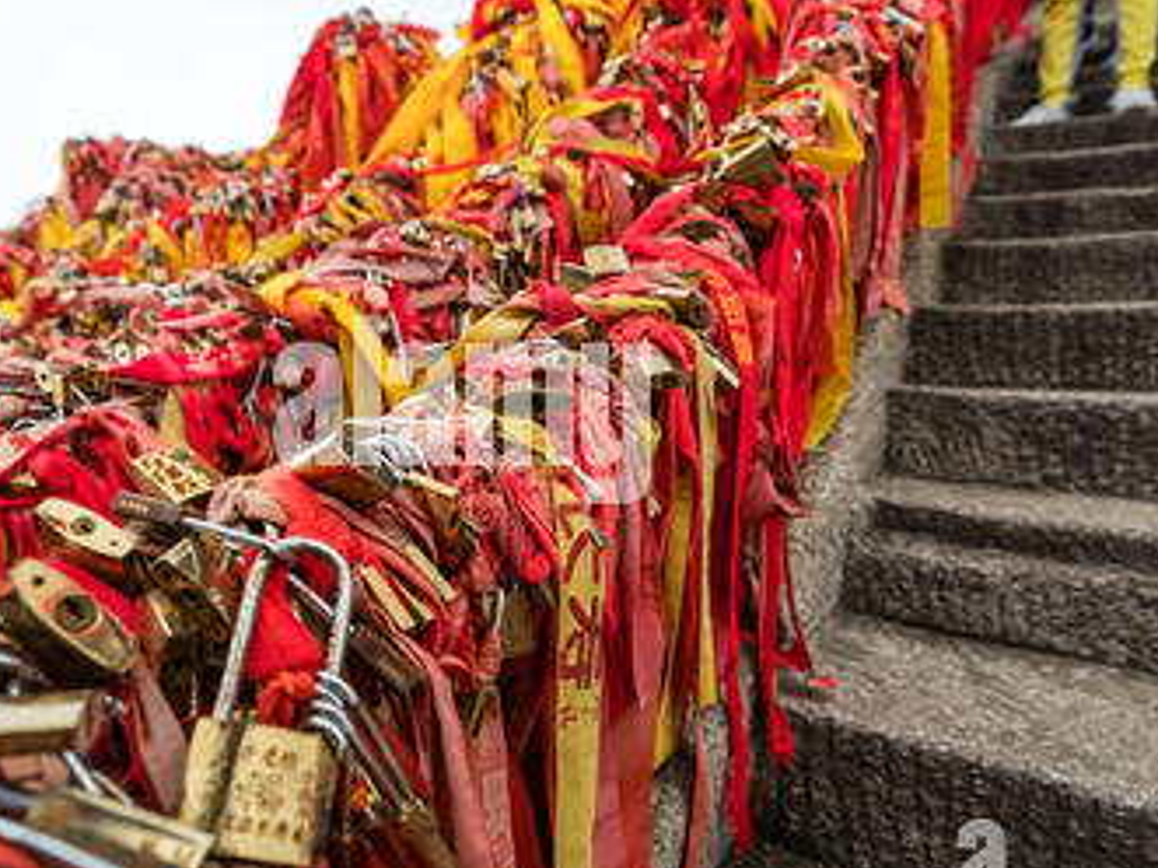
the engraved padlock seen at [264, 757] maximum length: 10 centimeters.
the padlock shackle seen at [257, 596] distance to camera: 33 centimeters.
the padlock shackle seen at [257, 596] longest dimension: 7 centimeters.
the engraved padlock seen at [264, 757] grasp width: 5 centimeters.
